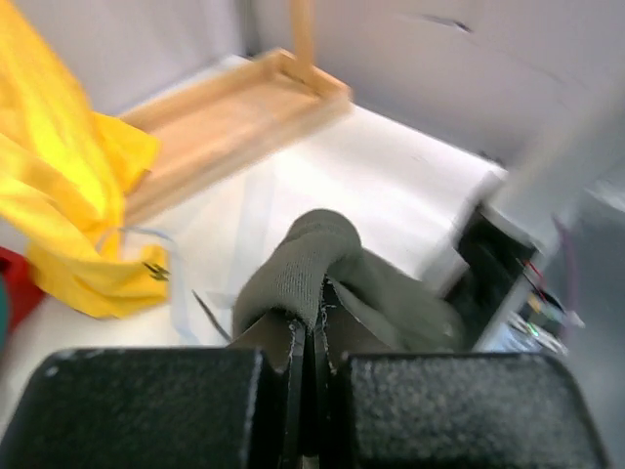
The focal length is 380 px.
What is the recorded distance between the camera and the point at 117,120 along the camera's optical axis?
705mm

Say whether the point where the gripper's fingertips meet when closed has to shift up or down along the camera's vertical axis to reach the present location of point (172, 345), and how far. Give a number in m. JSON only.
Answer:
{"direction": "down", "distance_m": 0.116}

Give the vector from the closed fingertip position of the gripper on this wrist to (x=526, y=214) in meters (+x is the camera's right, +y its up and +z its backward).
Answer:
(0.202, 0.037, -0.193)

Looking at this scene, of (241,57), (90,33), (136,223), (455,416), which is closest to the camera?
(455,416)

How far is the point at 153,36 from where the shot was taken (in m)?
0.796

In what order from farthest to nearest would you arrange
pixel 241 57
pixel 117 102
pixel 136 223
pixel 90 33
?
pixel 241 57
pixel 117 102
pixel 90 33
pixel 136 223

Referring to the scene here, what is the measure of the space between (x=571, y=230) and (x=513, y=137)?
0.202m

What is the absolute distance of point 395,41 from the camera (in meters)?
0.704

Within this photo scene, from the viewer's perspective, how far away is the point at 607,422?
374 millimetres

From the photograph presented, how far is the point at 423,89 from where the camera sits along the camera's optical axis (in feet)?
2.357

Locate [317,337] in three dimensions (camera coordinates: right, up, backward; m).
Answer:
(0.002, -0.023, -0.085)

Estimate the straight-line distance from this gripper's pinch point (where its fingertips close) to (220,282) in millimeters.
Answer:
393

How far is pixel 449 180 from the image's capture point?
2.019ft

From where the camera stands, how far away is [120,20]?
0.734 metres

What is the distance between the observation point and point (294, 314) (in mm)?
100

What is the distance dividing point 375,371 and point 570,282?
1.825 ft

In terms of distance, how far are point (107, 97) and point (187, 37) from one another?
0.724 feet

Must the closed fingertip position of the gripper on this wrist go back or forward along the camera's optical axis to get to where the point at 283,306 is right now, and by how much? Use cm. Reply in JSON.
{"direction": "back", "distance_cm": 4.7}

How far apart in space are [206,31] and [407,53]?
0.474 metres

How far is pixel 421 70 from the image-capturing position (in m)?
0.699

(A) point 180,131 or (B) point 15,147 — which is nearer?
(B) point 15,147

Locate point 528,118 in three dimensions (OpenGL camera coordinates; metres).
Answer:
(0.362, 0.190, -0.612)

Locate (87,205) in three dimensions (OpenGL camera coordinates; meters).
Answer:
(-0.285, 0.039, -0.498)

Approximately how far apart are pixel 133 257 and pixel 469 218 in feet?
1.498

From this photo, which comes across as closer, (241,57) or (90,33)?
(90,33)

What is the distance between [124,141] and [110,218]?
22.4 cm

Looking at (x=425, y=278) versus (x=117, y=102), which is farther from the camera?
(x=117, y=102)
